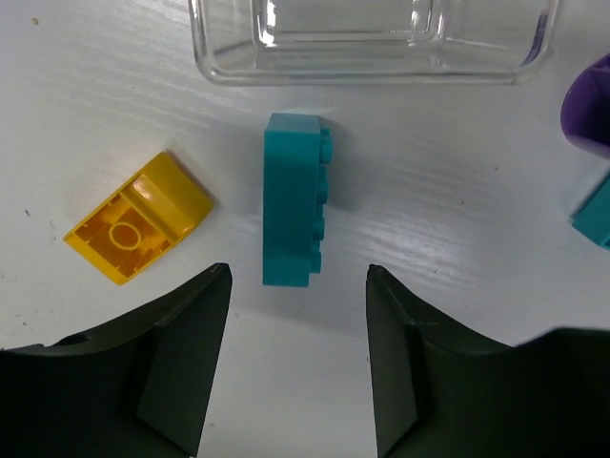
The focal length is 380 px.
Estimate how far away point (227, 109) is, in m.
0.151
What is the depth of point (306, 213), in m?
0.138
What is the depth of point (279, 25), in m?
0.136
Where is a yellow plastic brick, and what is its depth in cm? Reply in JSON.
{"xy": [159, 205], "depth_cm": 15.0}
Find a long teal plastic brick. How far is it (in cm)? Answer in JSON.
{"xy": [297, 142], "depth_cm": 12.6}
